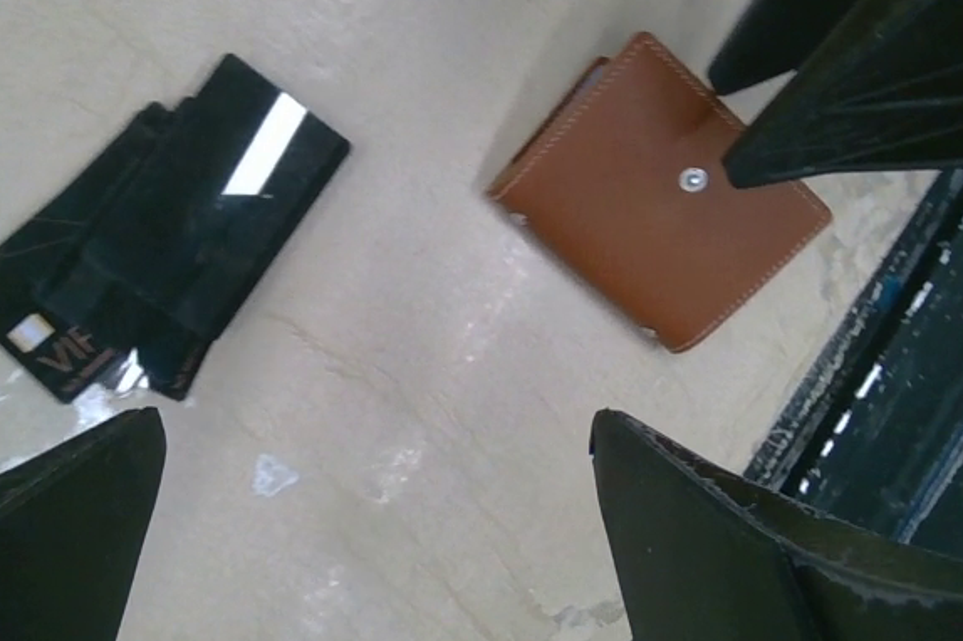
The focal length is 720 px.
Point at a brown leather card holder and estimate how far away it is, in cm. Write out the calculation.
Pixel: (663, 193)
Edges: (558, 105), (756, 291)
Apparent span = √((756 - 558)² + (291 - 105)²) = 272 px
Actual span ≈ 10.4 cm
Distance = focal length × actual span / apparent span = 720 × 10.4 / 272 = 27.5 cm
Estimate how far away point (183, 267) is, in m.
0.247
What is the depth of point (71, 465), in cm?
10.7
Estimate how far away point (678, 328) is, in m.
0.281
